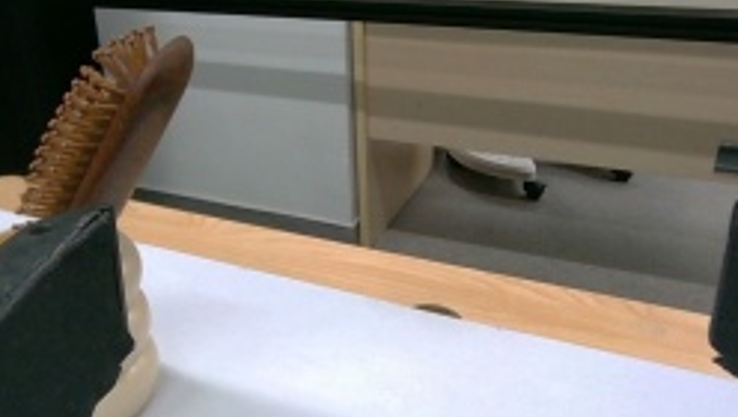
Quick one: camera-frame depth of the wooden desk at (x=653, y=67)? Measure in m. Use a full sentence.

The wooden desk at (x=653, y=67) has a depth from the camera of 1.28 m.

